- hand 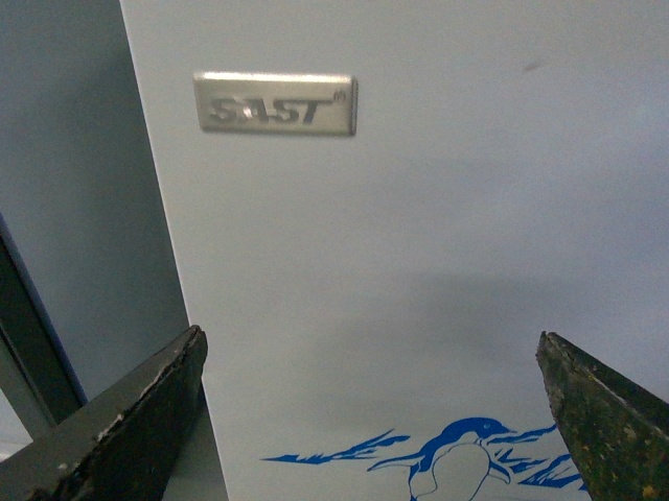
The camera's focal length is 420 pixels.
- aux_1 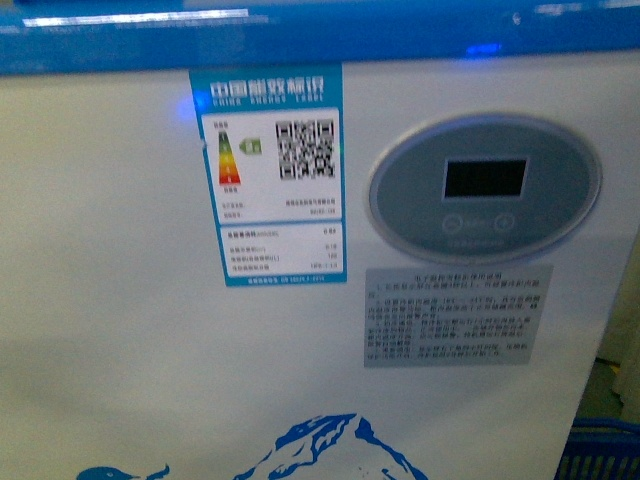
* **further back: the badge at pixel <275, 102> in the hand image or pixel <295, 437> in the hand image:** pixel <295, 437> in the hand image
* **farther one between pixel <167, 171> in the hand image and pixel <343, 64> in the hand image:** pixel <167, 171> in the hand image
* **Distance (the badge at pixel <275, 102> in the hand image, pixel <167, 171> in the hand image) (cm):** 6
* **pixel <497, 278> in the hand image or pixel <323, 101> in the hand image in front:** pixel <323, 101> in the hand image
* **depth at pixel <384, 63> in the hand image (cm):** 16
